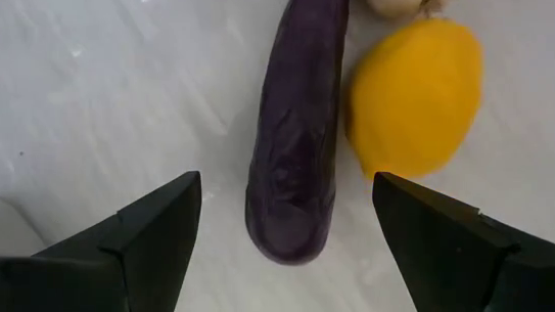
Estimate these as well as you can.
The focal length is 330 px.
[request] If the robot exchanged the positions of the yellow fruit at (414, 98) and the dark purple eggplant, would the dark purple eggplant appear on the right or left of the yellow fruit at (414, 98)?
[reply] right
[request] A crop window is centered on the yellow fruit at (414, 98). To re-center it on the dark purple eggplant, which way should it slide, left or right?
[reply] left
